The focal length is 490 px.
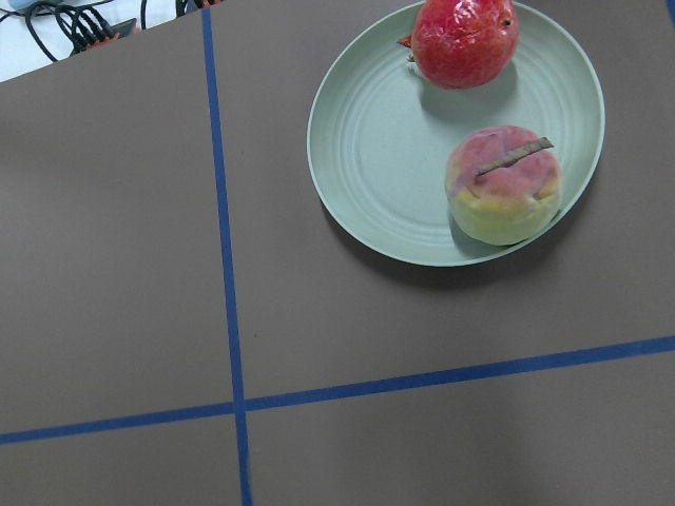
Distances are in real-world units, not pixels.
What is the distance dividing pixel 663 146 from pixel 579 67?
87 millimetres

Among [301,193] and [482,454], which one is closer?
[482,454]

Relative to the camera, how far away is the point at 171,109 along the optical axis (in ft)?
1.62

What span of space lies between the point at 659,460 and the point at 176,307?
1.306ft

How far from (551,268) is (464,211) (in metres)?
0.09

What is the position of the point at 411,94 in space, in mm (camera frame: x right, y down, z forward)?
(64, -136, 422)

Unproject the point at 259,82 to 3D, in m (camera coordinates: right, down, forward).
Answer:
(-0.075, -0.164, 0.472)

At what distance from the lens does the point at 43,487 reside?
1.481 feet

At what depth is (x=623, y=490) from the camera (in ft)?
1.09

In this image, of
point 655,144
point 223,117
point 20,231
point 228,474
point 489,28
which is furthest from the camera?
point 20,231

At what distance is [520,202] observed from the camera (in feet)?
1.03

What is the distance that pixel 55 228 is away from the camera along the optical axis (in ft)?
1.66

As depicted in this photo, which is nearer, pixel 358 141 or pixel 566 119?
pixel 566 119

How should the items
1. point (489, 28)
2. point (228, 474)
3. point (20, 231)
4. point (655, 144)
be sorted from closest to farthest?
point (489, 28), point (655, 144), point (228, 474), point (20, 231)

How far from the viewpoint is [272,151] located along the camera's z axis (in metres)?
0.45

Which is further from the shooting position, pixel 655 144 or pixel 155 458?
pixel 155 458

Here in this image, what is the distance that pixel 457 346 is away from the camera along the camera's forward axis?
0.38 metres

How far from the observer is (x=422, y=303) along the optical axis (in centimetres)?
39.2

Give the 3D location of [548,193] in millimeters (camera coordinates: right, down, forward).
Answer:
(137, -38, 317)

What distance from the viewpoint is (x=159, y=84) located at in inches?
19.86

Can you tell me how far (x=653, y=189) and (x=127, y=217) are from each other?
46.1cm

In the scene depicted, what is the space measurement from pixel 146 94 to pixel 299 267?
25.7 centimetres

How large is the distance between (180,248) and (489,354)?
0.29m
